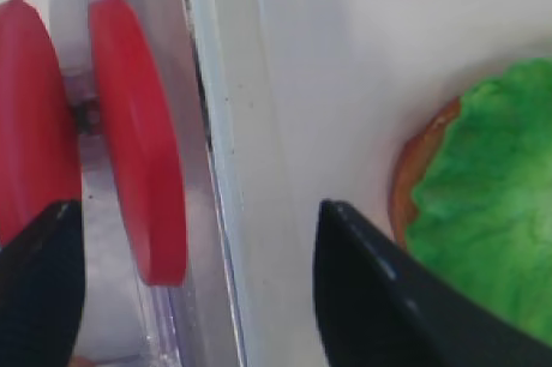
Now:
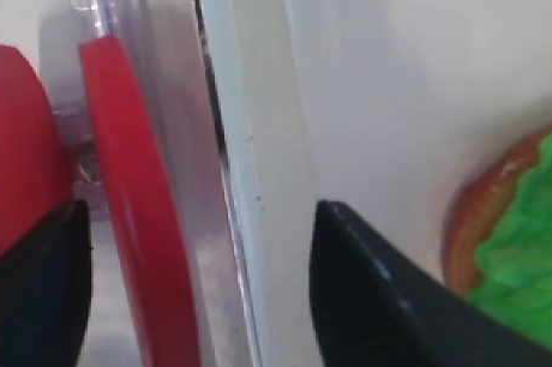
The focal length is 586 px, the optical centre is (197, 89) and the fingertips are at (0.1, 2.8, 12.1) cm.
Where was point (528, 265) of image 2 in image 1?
[455, 202]
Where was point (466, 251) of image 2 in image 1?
[404, 192]
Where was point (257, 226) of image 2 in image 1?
[232, 175]
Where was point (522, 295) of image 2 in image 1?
[451, 230]
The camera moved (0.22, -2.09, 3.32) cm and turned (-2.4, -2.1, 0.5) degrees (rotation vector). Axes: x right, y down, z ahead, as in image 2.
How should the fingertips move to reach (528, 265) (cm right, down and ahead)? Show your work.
Same point in image 1: (455, 202)
Lens distortion: small
Corrected for the turn = (455, 202) rotated by (2.4, 2.1, -0.5) degrees = (480, 176)
Shift in y = 176 - 265 = -89 px
Pixels from centre = 176 - 89 = 87 px
Depth = (focal length · move down - pixels from centre · move ahead) / shift = (586 · (-2.09) - 87 · 3.32) / (-89) = (-1224.74 - 288.84) / (-89) = -1513.58 / (-89) = 17.0 cm
Right of the camera = (x - centre x) · depth / focal length = (528 - 197) · 17.0 / 586 = 9.6 cm
Down from the camera = (y - centre y) · depth / focal length = (265 - 89) · 17.0 / 586 = 5.1 cm
Offset = (right, down, depth) - fingertips = (9.6, 5.1, 17.0) - (0.1, 2.8, 12.1) = (9.5, 2.3, 4.9) cm
Between the fingers? no
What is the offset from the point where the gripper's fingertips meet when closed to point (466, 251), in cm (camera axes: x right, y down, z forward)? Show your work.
Same point in image 1: (404, 192)
Lens distortion: small
Corrected for the turn = (404, 192) rotated by (2.4, 2.1, -0.5) degrees = (428, 166)
Shift in y = 166 - 251 = -85 px
Pixels from centre = 166 - 89 = 77 px
Depth = (focal length · move down - pixels from centre · move ahead) / shift = (586 · (-2.09) - 77 · 3.32) / (-85) = (-1224.74 - 255.64) / (-85) = -1480.38 / (-85) = 17.4 cm
Right of the camera = (x - centre x) · depth / focal length = (466 - 197) · 17.4 / 586 = 8.0 cm
Down from the camera = (y - centre y) · depth / focal length = (251 - 89) · 17.4 / 586 = 4.8 cm
Offset = (right, down, depth) - fingertips = (8.0, 4.8, 17.4) - (0.1, 2.8, 12.1) = (7.9, 2.0, 5.3) cm
Between the fingers? no
